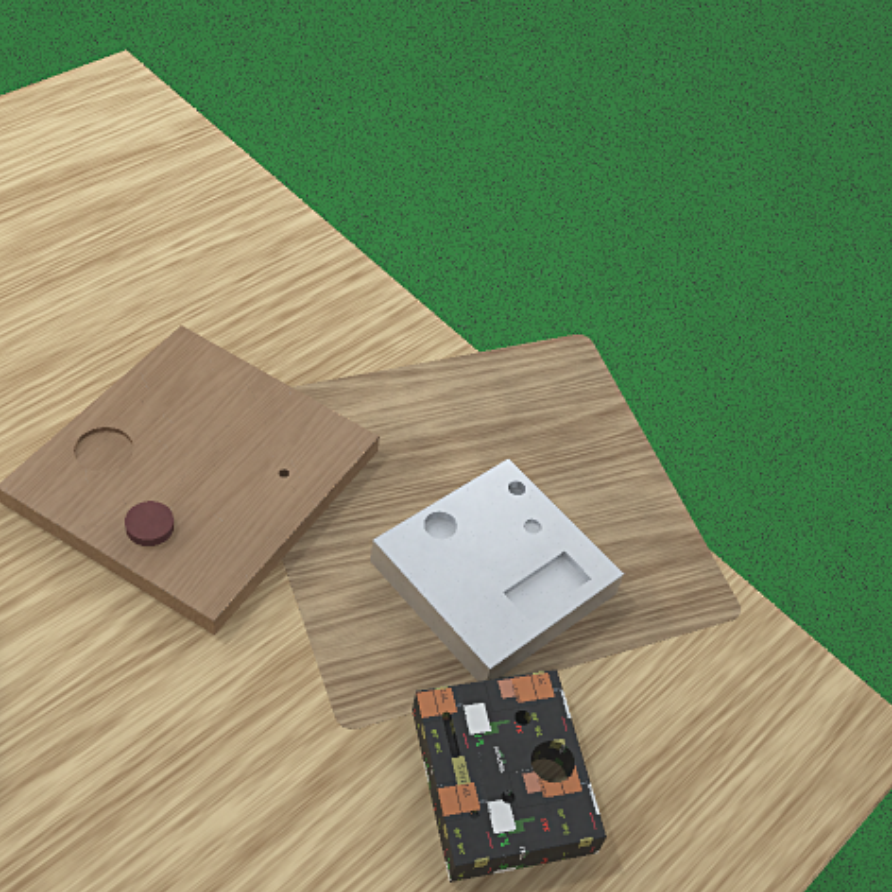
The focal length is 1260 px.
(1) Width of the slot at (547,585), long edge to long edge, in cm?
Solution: 3
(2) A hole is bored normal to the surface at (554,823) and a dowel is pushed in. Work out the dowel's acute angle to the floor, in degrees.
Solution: 90
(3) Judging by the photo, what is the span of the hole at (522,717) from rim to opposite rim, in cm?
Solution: 1
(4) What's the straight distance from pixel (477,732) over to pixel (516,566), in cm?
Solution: 13
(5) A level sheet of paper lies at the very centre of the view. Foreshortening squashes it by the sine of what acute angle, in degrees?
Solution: 51
